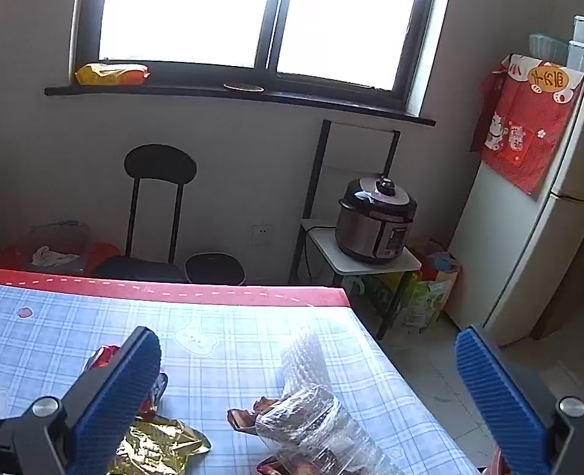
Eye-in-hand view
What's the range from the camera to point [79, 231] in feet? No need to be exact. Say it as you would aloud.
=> Four feet.
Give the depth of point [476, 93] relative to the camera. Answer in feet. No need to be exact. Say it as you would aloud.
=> Five feet.
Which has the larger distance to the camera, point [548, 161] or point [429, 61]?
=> Point [429, 61].
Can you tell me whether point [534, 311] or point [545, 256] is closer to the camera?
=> Point [545, 256].
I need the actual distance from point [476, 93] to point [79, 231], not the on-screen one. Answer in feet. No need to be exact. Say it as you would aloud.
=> Six feet.
